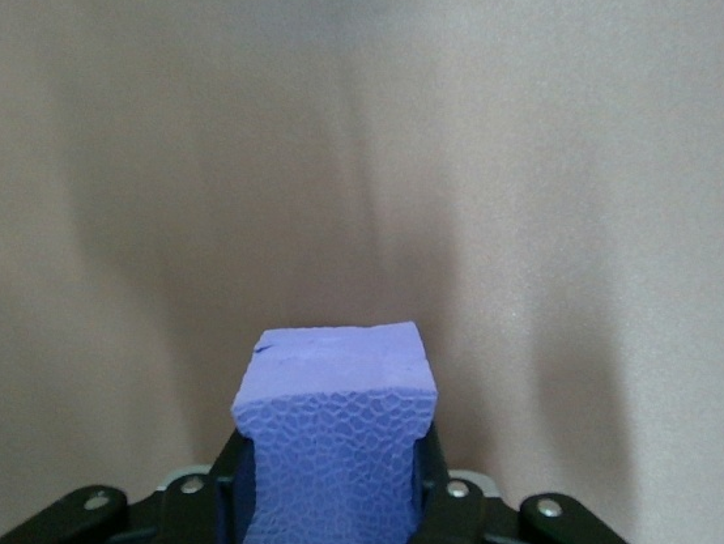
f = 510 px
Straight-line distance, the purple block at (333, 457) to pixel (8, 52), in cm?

19.1 centimeters

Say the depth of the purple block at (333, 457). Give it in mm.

136 millimeters

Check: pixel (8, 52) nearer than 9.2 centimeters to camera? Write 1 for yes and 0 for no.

0

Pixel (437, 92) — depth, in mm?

176 millimeters

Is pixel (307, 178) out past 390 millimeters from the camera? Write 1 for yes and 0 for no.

0

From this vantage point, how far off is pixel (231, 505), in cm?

12.3 centimeters

